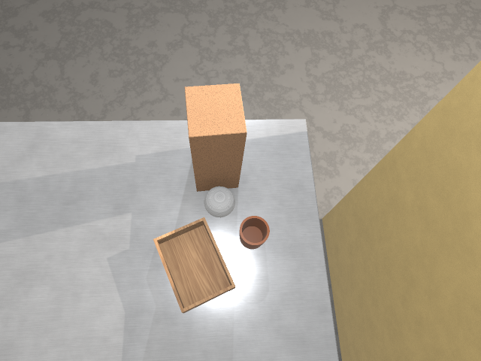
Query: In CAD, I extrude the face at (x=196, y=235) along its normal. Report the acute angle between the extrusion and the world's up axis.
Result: Around 0°
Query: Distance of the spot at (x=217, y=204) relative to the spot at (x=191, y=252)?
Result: Around 11.0 centimetres
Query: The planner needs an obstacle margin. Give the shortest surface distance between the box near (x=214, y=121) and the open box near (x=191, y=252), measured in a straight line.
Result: Around 6.8 centimetres
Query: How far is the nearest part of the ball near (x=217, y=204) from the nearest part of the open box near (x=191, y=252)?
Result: Around 1.4 centimetres
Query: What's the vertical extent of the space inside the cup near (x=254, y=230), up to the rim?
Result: Around 5.0 centimetres
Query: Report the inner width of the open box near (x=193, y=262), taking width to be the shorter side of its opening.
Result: Around 9.4 centimetres
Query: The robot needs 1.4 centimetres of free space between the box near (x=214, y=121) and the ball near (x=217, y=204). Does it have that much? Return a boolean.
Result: False
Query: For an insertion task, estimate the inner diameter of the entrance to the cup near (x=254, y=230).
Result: Around 4.8 centimetres
